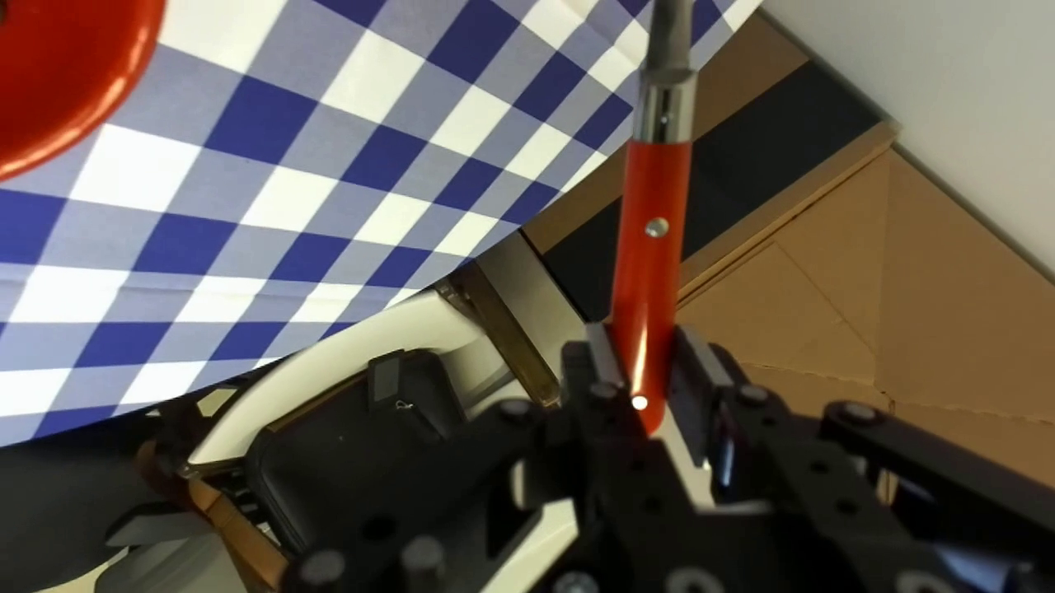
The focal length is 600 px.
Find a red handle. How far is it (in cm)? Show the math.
Pixel: (657, 161)
Edges: (614, 282), (676, 288)
Span in the image = sqrt((676 - 614)^2 + (288 - 282)^2) = 62 px
True span ≈ 1.6 cm
Depth = focal length * true span / span in the image = 600 * 1.6 / 62 = 15.5 cm
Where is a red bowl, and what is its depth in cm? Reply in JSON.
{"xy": [75, 42], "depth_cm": 19.0}
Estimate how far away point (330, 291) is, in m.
0.435
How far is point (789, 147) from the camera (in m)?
0.927
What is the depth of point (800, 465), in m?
0.099
